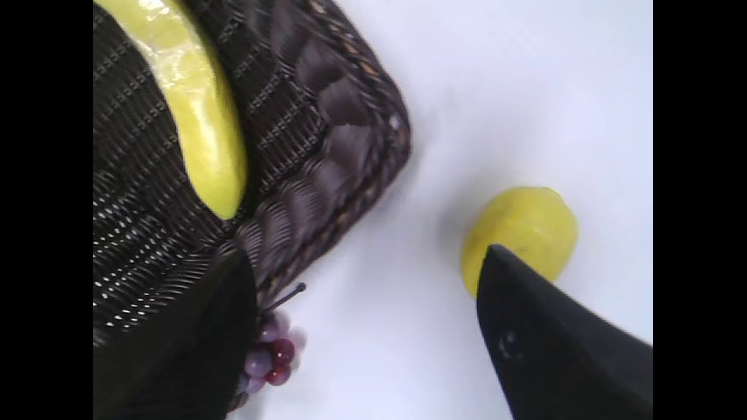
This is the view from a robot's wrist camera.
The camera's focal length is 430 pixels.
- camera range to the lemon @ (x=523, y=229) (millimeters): 244
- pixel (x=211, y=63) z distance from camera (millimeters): 245
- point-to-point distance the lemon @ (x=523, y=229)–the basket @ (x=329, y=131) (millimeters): 126
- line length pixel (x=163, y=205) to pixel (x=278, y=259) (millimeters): 128
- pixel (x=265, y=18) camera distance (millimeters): 230
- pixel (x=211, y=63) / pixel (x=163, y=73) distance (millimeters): 26
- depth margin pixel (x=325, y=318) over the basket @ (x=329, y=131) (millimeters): 55
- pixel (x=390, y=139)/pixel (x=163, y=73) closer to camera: pixel (x=390, y=139)
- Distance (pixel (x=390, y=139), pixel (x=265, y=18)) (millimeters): 101
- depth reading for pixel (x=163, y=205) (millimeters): 290
